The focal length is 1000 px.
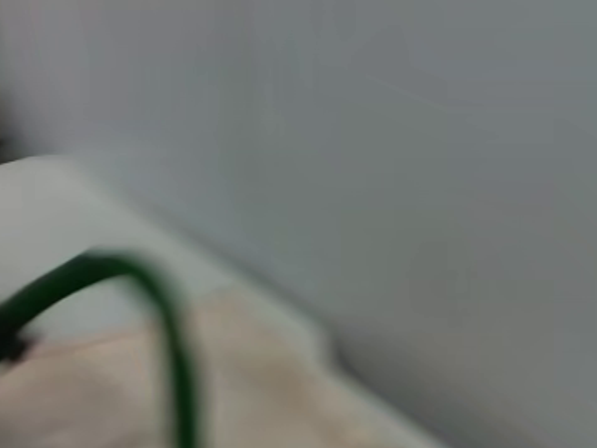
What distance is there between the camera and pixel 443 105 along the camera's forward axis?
43.8 centimetres

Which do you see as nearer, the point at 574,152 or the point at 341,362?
the point at 574,152

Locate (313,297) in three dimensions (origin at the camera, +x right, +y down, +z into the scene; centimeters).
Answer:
(0.9, 4.2, 57.5)

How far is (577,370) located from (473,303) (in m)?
0.06

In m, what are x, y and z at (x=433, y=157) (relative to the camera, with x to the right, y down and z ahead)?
(0.060, -0.030, 0.454)

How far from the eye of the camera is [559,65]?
38.3cm

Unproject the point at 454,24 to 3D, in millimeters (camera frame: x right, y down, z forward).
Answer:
(63, -81, 417)

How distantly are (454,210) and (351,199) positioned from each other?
0.07 metres

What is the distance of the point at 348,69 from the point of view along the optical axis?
480mm

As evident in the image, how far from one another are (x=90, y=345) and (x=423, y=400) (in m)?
0.18

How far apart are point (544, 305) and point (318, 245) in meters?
0.16

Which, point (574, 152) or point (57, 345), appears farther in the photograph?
point (57, 345)

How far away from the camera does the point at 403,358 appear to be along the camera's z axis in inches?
20.61

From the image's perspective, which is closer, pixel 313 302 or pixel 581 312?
pixel 581 312

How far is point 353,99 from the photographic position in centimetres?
48.5

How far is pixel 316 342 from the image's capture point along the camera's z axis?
564 mm

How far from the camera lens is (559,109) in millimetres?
390

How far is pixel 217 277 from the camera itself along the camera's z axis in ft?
2.06

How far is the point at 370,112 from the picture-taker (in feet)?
1.57

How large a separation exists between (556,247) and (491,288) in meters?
0.05

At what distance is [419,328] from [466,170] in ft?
0.33
